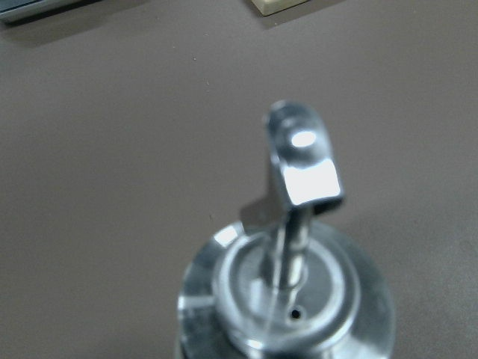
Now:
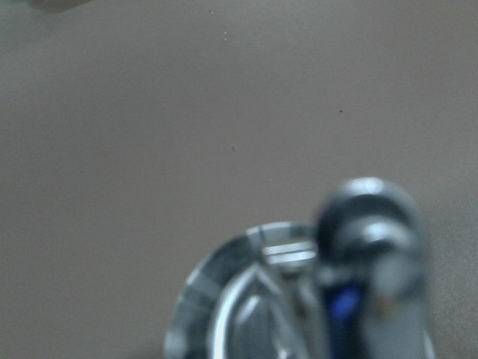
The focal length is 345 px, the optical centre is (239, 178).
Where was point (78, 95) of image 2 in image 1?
[48, 145]
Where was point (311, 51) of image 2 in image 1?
hidden
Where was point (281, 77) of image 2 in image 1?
[264, 138]
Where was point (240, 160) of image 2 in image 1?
[218, 231]
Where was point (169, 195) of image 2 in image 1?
[141, 269]
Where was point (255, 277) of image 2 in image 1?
out of view
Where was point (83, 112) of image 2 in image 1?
[52, 165]
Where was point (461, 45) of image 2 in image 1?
[446, 114]
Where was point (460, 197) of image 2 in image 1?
[442, 285]
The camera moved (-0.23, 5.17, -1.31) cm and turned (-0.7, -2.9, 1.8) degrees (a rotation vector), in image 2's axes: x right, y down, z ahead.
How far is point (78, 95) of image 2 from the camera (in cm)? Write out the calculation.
Match in image 1: (48, 145)
Lens distortion: small
Corrected for the turn = (48, 145) rotated by (0.7, 2.9, -1.8) degrees = (69, 147)
Parallax in y = 147 - 95 = 52 px
Pixels from centre = 147 - 178 = -31 px
Depth = (focal length * move down - pixels from centre * move ahead) / parallax = (345 * 5.17 - (-31) * (-1.31)) / 52 = (1783.65 - 40.61) / 52 = 1743.04 / 52 = 33.5 cm
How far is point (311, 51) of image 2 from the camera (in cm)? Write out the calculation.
Match in image 1: hidden, so can't triangulate
Estimated depth ≈ 32.4 cm
